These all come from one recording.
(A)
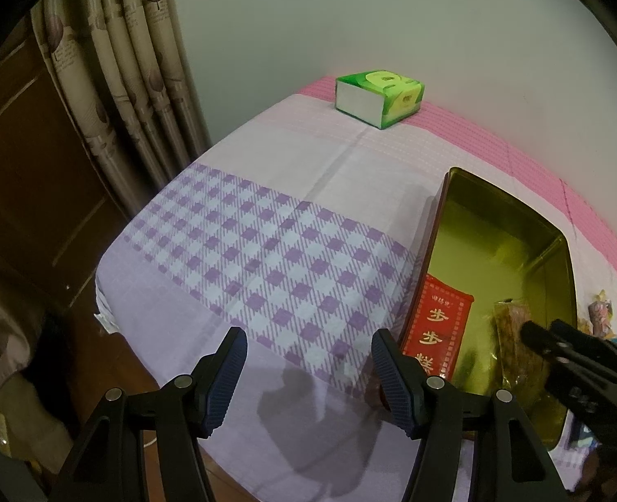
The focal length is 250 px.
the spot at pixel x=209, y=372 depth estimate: 8cm
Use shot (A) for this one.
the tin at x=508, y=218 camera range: 21cm
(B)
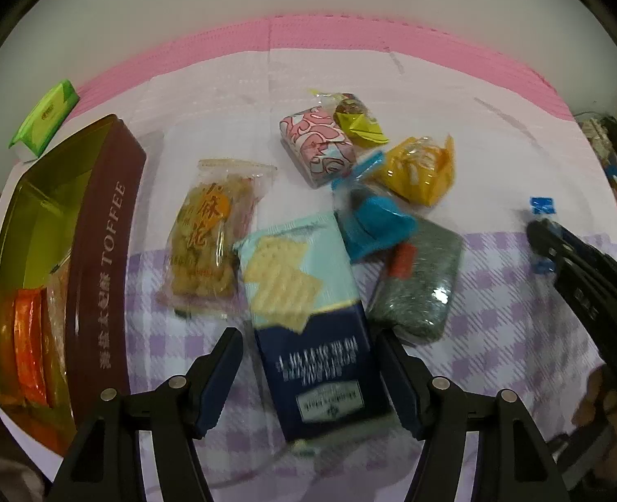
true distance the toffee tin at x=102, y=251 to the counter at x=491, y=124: 34cm
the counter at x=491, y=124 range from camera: 18cm
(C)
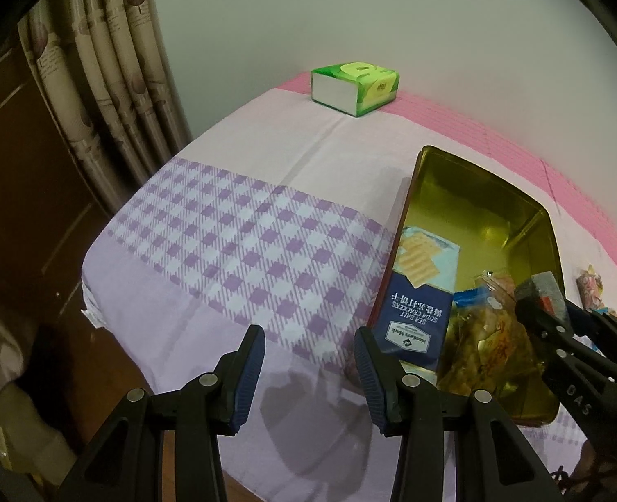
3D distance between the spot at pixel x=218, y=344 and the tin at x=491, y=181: 30cm
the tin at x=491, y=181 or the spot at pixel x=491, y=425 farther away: the tin at x=491, y=181
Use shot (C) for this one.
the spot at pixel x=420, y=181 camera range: 25cm
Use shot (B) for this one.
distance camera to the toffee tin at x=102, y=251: 11cm
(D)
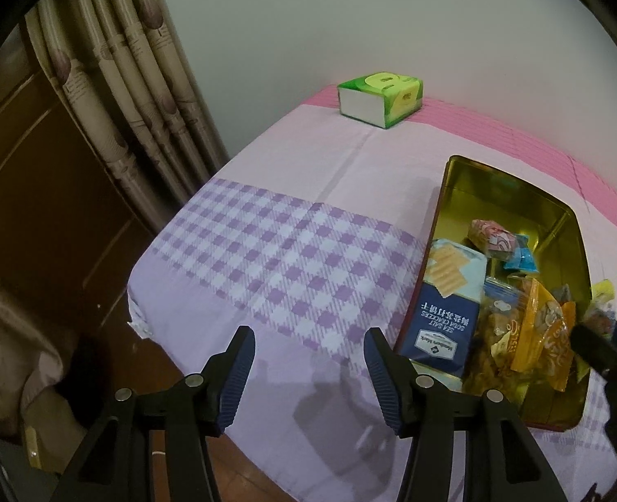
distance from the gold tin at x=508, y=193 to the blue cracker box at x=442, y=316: 18cm
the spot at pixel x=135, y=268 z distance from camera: 26cm
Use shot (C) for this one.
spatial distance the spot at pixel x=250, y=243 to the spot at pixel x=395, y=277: 12cm
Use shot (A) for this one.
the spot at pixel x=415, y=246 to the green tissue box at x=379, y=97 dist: 22cm
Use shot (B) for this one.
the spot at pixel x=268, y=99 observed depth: 18cm
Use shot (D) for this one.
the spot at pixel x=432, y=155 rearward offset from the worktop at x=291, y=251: 6cm
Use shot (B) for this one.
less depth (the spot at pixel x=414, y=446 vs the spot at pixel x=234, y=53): the spot at pixel x=414, y=446
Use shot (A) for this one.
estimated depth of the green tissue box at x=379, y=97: 29cm
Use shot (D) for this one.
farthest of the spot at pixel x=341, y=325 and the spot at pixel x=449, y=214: the spot at pixel x=449, y=214
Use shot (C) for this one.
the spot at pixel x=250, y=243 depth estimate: 21cm
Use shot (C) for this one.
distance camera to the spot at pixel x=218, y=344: 16cm
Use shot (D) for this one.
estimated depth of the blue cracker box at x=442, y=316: 15cm
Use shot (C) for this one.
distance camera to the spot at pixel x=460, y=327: 15cm
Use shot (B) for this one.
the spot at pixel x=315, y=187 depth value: 15cm
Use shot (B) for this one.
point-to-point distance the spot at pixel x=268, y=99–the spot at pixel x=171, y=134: 9cm
